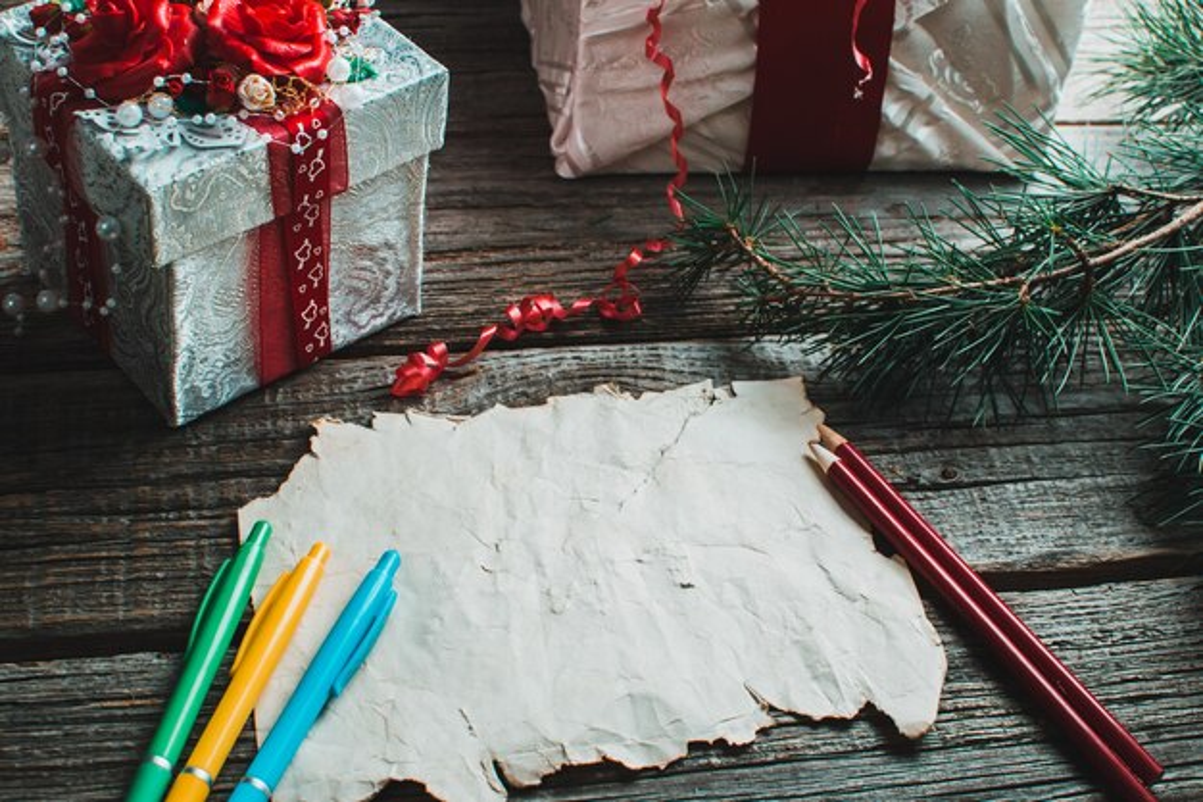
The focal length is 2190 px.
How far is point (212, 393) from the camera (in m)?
0.77
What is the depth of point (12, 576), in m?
0.71
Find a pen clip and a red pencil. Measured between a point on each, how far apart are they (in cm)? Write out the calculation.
Pen clip: pixel (258, 620), depth ≈ 69.2 cm
Red pencil: pixel (996, 610), depth ≈ 71.1 cm
Difference across the image ≈ 23.7 cm
Depth difference = 71.1 − 69.2 = 1.9 cm
Straight-line distance = √(difference across the image² + depth difference²) = √(23.7² + 1.9²) = 23.8 cm
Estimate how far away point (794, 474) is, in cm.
76.0
